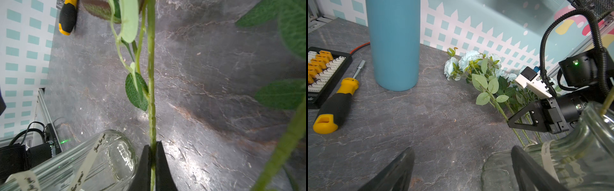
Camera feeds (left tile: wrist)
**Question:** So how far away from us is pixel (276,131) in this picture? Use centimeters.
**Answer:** 8.9 centimeters, roughly.

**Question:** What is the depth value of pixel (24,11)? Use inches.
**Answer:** Its depth is about 14.7 inches.

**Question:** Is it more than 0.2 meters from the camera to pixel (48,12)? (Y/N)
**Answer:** Y

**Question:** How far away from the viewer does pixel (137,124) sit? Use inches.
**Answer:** 6.8 inches from the camera.

